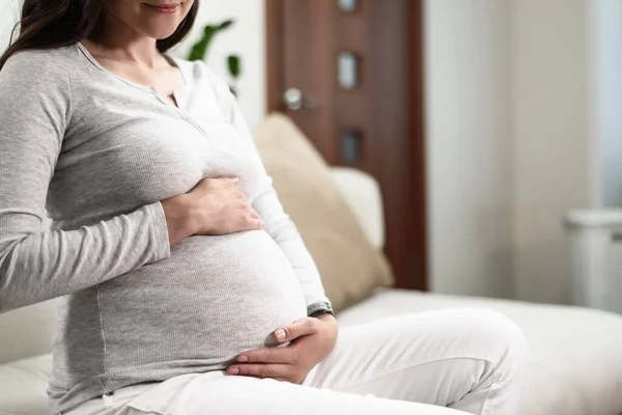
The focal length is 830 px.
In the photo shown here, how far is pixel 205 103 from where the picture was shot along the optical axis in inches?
50.8

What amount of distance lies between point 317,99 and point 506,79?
4.17 feet

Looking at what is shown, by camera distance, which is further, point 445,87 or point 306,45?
point 445,87

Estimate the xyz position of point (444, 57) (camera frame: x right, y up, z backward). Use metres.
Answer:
(0.59, 0.66, -3.67)

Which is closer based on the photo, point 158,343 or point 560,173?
point 158,343

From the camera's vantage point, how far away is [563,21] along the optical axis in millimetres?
3750

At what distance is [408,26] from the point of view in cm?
358

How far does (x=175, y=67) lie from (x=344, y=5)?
2013 mm

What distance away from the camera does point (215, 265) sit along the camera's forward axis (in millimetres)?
1085

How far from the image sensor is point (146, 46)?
1.24 m

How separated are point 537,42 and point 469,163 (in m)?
0.66

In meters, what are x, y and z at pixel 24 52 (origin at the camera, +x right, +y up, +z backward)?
(-0.37, 0.20, -1.08)

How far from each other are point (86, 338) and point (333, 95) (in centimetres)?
223

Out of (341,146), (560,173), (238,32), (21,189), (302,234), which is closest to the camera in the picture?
(21,189)

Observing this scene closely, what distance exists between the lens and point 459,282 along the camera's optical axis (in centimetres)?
384

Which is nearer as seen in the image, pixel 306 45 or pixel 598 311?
pixel 598 311

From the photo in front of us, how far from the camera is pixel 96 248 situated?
100 centimetres

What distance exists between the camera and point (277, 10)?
9.52ft

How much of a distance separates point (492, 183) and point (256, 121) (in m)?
1.56

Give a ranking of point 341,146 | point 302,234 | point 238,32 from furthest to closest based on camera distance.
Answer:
1. point 341,146
2. point 238,32
3. point 302,234

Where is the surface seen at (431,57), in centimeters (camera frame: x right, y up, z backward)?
(52, 65, -360)

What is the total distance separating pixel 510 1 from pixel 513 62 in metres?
0.29

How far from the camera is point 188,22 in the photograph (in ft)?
4.59
